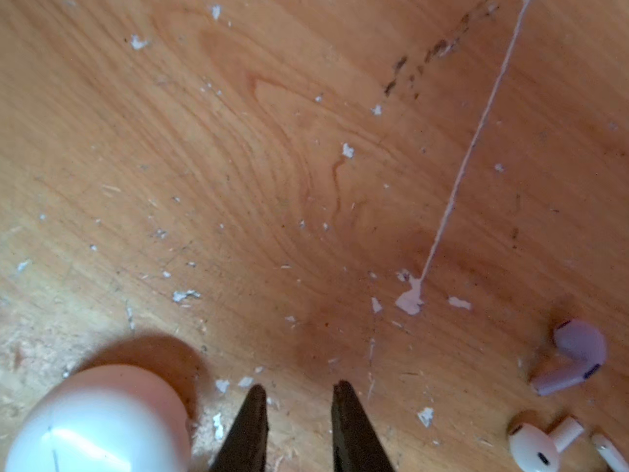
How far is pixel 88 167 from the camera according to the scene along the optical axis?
105mm

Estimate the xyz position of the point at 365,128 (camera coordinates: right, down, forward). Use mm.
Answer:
(19, -38, 122)

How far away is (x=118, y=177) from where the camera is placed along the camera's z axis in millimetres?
107

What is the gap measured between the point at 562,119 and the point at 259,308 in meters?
0.142

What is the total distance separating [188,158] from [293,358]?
0.077 metres

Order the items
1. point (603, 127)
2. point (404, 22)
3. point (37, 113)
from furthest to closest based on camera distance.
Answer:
point (603, 127) → point (404, 22) → point (37, 113)

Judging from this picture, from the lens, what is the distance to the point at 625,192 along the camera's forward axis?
0.482 feet

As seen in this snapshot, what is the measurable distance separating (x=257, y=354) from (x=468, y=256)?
0.292 feet

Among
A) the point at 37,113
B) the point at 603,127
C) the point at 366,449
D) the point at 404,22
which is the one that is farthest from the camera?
the point at 603,127

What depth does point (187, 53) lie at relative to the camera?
0.108m

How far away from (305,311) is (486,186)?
8.6 cm

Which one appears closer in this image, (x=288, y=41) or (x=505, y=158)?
(x=288, y=41)

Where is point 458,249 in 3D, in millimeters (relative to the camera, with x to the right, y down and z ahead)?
(57, 5, 134)

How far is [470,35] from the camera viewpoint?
127 mm

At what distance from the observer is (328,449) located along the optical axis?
129mm

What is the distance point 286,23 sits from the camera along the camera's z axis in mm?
113

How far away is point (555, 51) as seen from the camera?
135 mm

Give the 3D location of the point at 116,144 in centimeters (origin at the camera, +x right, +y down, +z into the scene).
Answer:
(-6.6, -2.9, 10.6)

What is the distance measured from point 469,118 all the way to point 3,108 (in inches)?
6.43

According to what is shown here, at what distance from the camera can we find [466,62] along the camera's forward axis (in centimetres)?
12.8

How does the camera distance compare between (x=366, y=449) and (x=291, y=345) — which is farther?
(x=291, y=345)

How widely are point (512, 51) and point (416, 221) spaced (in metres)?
0.076

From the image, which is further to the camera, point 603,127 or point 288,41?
point 603,127
